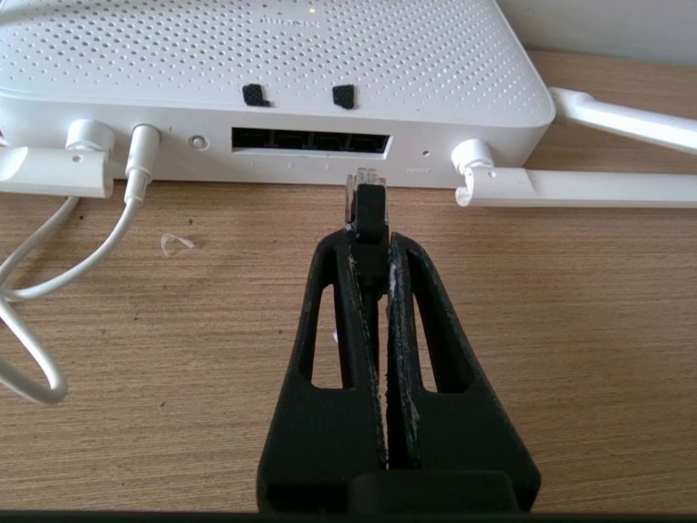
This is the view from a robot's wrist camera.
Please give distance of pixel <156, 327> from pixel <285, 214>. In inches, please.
2.3in
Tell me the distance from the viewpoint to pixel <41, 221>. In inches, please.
5.9in
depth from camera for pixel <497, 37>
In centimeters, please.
19.6cm
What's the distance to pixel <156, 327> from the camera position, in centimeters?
13.6cm
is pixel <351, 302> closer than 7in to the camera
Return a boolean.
true
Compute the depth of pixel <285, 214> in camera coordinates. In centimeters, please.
16.8cm
